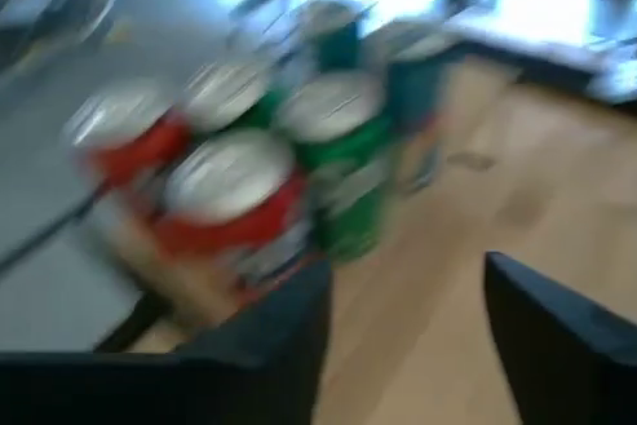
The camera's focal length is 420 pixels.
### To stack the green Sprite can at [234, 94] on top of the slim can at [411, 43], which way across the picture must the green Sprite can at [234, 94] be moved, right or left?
right

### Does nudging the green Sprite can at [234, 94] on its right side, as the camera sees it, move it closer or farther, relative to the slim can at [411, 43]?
farther

